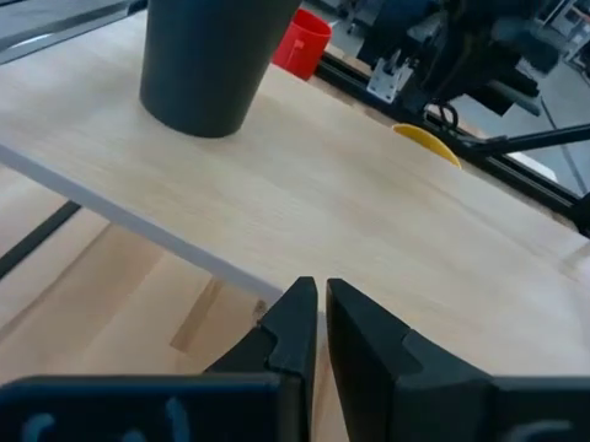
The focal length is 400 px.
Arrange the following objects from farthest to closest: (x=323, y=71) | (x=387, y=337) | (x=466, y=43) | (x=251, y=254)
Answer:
(x=323, y=71), (x=466, y=43), (x=251, y=254), (x=387, y=337)

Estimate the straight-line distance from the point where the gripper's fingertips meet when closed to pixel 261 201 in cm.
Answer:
9.3

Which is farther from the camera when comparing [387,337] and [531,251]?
[531,251]

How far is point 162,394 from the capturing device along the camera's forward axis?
0.034 metres

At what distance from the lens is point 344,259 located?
0.191 m

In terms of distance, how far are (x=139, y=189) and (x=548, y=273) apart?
0.259m

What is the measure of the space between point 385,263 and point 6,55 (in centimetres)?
21.2

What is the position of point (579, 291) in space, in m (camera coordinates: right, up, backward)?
(0.189, -0.047, -0.266)

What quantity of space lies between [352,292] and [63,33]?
0.741 feet

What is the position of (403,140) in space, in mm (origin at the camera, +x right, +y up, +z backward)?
(82, 61, -305)

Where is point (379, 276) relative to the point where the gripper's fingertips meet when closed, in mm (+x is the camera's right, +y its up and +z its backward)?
(33, -7, -84)

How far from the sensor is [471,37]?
36.7 cm

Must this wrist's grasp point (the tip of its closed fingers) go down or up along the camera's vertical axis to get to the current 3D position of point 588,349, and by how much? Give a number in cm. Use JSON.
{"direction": "down", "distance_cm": 5.3}

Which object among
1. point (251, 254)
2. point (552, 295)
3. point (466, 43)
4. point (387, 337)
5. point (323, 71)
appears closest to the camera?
point (387, 337)

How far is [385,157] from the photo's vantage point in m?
0.276

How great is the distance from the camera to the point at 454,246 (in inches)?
9.42

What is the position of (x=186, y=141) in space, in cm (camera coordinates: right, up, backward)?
(-5.6, 4.0, -20.1)

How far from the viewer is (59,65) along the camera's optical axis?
20.0cm

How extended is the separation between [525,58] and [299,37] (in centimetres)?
30.9

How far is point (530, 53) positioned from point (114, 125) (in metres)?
0.325

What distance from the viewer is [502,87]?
887 millimetres

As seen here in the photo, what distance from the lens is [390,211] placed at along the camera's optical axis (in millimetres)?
234

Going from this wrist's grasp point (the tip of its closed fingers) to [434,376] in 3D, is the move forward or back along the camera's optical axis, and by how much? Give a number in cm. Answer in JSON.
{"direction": "back", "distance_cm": 5.1}

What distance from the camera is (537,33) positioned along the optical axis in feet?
1.045

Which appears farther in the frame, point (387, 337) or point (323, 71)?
point (323, 71)

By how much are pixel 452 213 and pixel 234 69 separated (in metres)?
0.167
